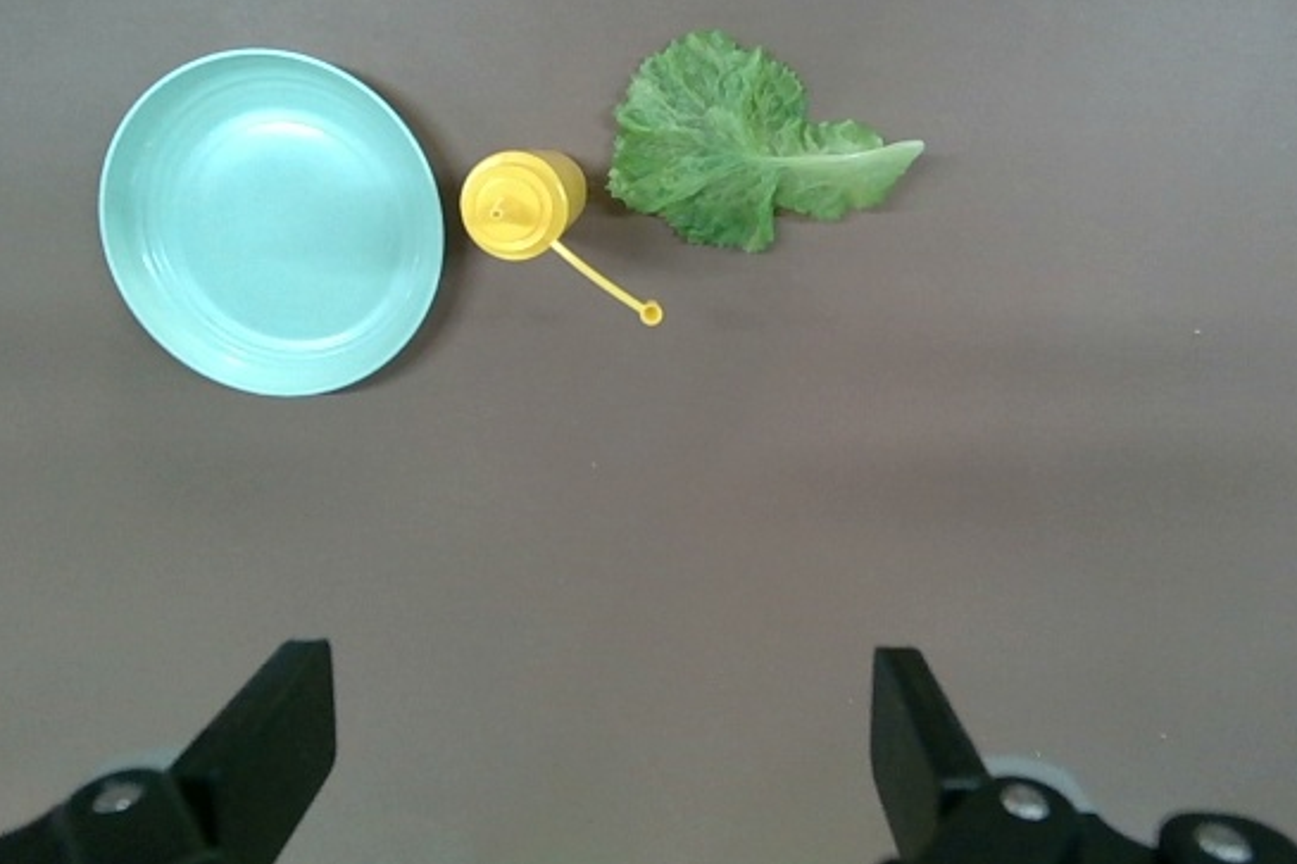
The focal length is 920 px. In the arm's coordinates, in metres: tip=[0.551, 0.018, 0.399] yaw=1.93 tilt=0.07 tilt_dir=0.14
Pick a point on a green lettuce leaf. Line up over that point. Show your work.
Green lettuce leaf: at (717, 148)
Spot straight below the gripper: (658, 308)
Error right in the picture: about 0.036 m
Error up in the picture: about 0.095 m
Picture right, in the arm's axes = (cos(yaw), sin(yaw)) = (cos(1.93), sin(1.93)) = (-0.352, 0.936)
Picture up, in the arm's axes = (-sin(yaw), cos(yaw)) = (-0.936, -0.352)
Move = error right * picture right + error up * picture up = 0.036 * (-0.352, 0.936) + 0.095 * (-0.936, -0.352) = (-0.102, 0.000) m
Target = tip + move = (0.551, 0.018) + (-0.102, 0.000) = (0.449, 0.018) m
Length of the move = sqrt((-0.102)^2 + 0.000^2) = 0.102 m
Lined up before the move (within 0.02 m)? 0.102 >= 0.02, so no
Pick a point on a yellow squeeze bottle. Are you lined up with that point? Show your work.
Yellow squeeze bottle: at (519, 196)
Spot straight below the gripper: (658, 308)
Error right in the picture: about -0.056 m
Error up in the picture: about 0.073 m
Picture right, in the arm's axes = (cos(yaw), sin(yaw)) = (cos(1.93), sin(1.93)) = (-0.352, 0.936)
Picture up, in the arm's axes = (-sin(yaw), cos(yaw)) = (-0.936, -0.352)
Move = error right * picture right + error up * picture up = -0.056 * (-0.352, 0.936) + 0.073 * (-0.936, -0.352) = (-0.049, -0.078) m
Target = tip + move = (0.551, 0.018) + (-0.049, -0.078) = (0.502, -0.060) m
Length of the move = sqrt((-0.049)^2 + (-0.078)^2) = 0.092 m
Lined up (within 0.02 m)? 0.092 >= 0.02, so no
